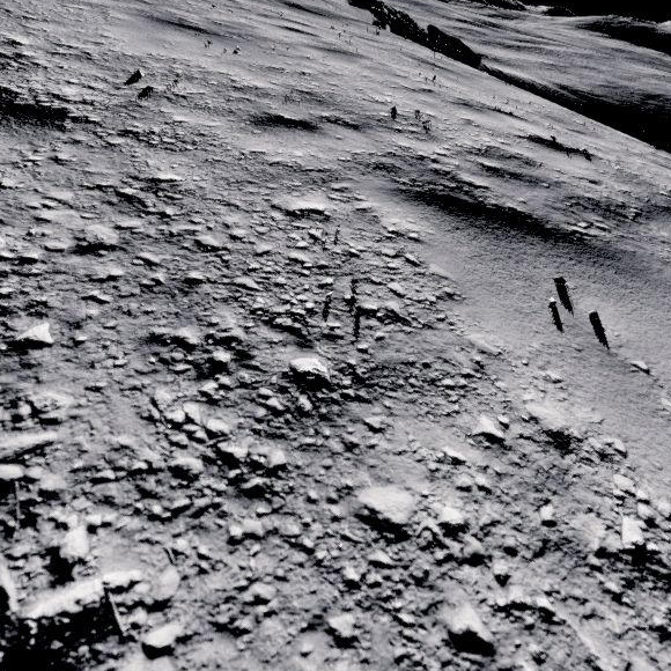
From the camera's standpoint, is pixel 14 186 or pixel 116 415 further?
pixel 14 186

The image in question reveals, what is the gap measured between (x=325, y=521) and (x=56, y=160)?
164cm

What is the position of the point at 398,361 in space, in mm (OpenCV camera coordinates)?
(170, 68, 991)

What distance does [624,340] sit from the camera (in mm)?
1237

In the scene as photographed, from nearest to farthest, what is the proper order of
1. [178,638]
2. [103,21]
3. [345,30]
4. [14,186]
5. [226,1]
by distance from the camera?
[178,638], [14,186], [103,21], [226,1], [345,30]

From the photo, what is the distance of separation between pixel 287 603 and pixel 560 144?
151 inches

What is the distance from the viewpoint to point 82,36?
2.82 m

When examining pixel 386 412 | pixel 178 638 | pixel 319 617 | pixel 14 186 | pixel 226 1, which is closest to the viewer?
pixel 178 638

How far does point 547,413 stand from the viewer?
95 centimetres

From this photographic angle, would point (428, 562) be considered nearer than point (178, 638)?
No

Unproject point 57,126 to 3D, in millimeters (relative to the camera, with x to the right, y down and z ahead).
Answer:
(-1231, -927, 1640)

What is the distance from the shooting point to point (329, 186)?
1.69 metres

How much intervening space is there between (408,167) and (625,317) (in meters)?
1.32

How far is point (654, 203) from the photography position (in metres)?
2.41

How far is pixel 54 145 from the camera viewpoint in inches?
59.6

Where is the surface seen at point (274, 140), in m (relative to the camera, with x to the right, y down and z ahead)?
(-0.33, -1.06, 1.99)

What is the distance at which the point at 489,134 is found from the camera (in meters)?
2.91

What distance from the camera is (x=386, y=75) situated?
391 cm

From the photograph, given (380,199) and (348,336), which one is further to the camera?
(380,199)

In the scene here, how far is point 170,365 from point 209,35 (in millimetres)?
4367

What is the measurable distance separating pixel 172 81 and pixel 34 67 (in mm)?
740

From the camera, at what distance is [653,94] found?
6651cm

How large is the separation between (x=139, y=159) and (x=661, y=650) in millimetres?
2093
